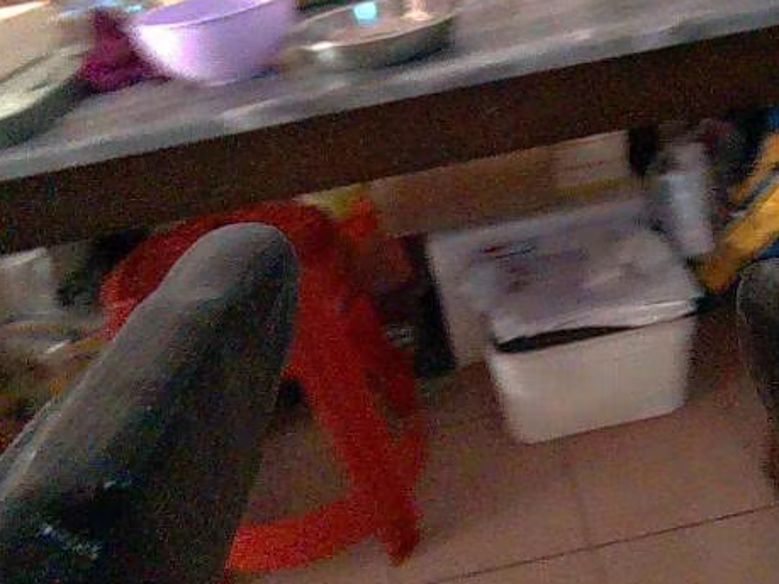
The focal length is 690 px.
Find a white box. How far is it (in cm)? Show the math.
Position in the image: (542, 386)
Edges: (499, 396), (687, 367)
Apparent size = sqrt((687 - 499)^2 + (396 - 367)^2) = 190 px
Physical size: about 28.9 cm
Depth = focal length * physical size / apparent size = 690 * 28.9 / 190 = 105.0 cm
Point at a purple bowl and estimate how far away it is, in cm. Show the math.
Position in the image: (218, 38)
Edges: (145, 56), (298, 18)
Apparent size = sqrt((298 - 145)^2 + (56 - 18)^2) = 158 px
Physical size: about 13.0 cm
Depth = focal length * physical size / apparent size = 690 * 13.0 / 158 = 56.8 cm
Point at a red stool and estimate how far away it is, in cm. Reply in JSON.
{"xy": [353, 374], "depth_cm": 84.0}
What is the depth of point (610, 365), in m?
1.02
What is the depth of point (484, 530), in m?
0.97
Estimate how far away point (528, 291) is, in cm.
100.5
